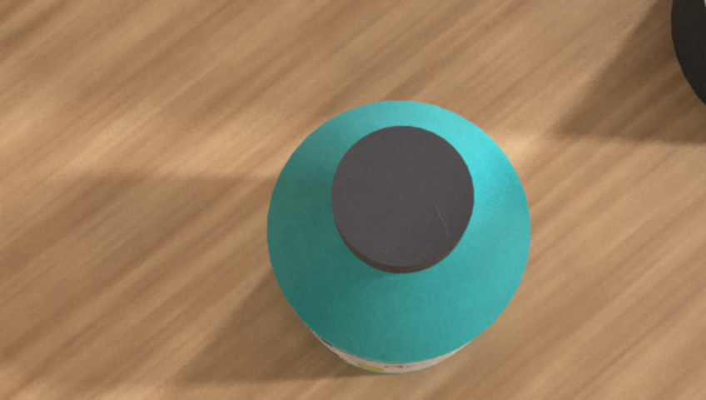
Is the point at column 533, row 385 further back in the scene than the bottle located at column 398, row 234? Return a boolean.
True
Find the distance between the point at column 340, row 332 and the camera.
Around 27.9 centimetres.
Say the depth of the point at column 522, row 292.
Around 38.9 centimetres.
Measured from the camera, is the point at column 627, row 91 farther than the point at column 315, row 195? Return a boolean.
True
